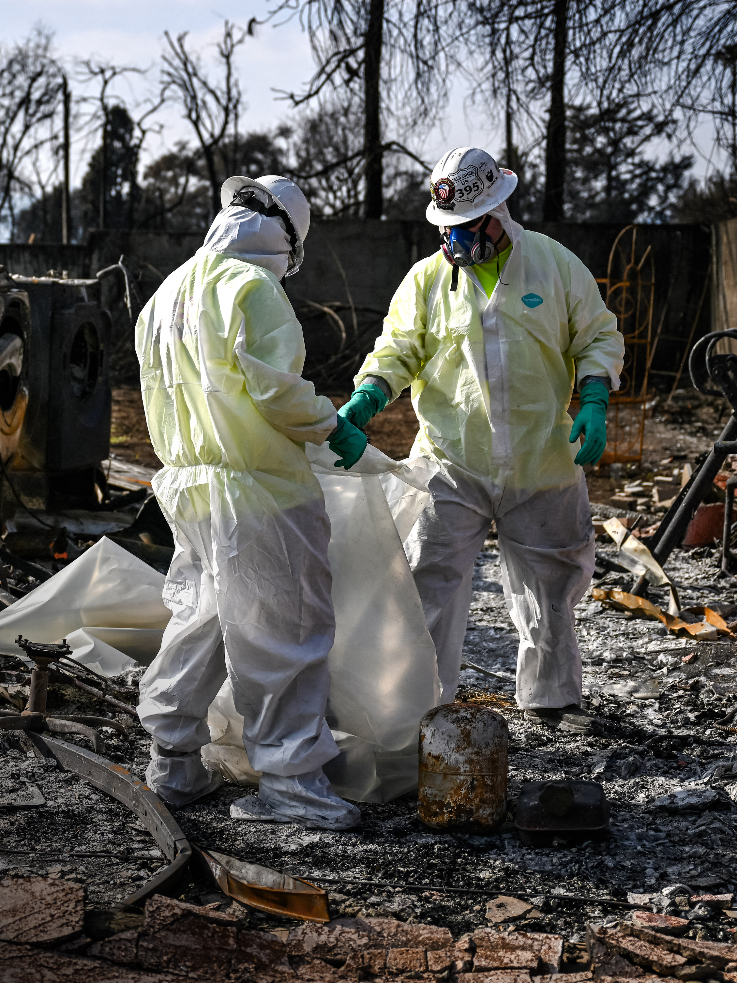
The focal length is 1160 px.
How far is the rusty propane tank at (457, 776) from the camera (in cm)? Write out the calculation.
Endpoints: (462, 703), (462, 831)
Actual size ~ 34.9 cm
Size in the image = 831 - 703 = 128 px
Distance = focal length * actual size / size in the image = 1160 * 34.9 / 128 = 316.3 cm
